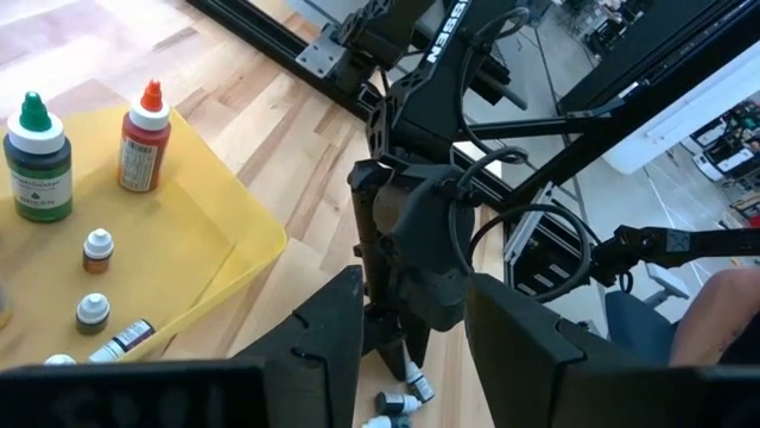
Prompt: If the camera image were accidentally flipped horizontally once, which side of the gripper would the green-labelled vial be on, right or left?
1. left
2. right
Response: 2.

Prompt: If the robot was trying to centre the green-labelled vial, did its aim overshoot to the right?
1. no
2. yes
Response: 2.

